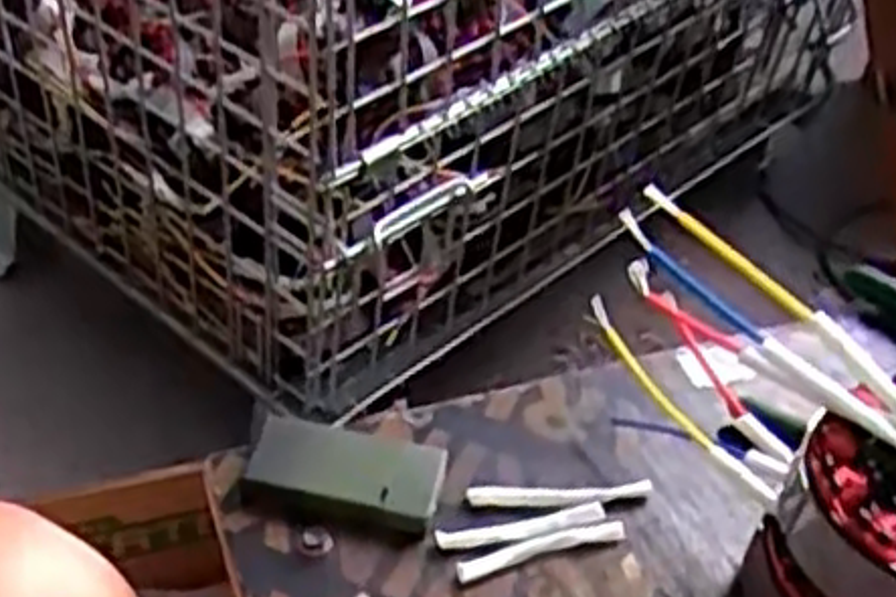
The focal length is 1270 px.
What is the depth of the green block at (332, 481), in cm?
45.0
